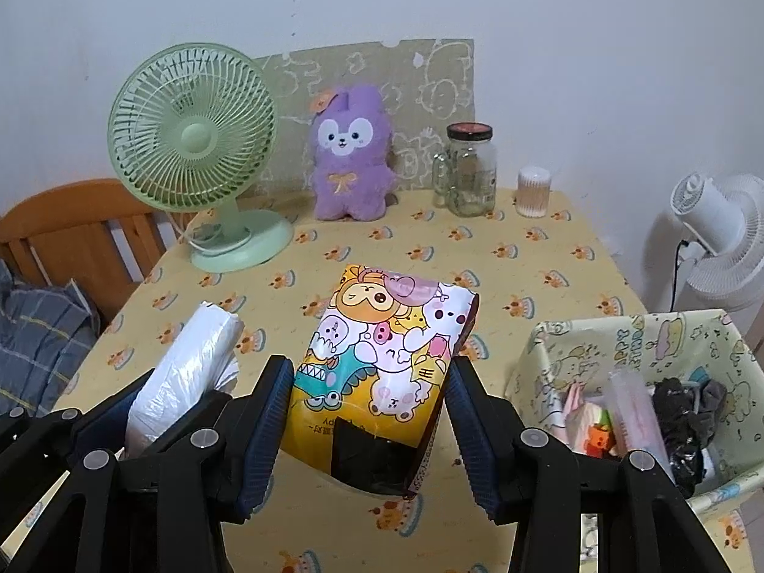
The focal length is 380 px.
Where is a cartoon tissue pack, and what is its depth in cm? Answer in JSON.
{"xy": [370, 376], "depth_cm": 11.2}
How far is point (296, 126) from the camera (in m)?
0.642
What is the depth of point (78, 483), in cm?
5.1
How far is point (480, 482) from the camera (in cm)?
7.4
